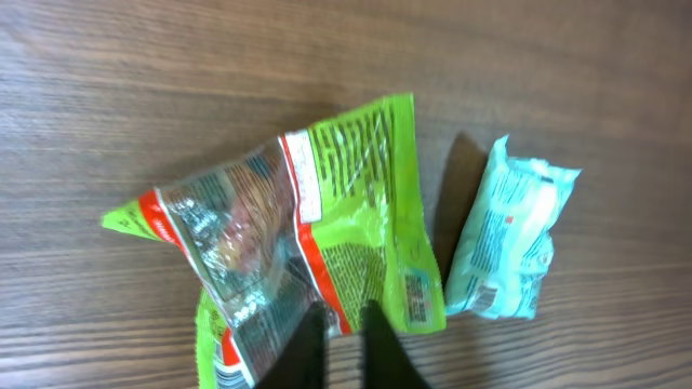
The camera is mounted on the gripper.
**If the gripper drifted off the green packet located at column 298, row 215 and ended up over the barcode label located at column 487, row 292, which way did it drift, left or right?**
right

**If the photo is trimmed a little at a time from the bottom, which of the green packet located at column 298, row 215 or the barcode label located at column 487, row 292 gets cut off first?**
the barcode label

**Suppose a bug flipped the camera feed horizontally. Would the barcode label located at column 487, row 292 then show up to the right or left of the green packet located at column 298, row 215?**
left

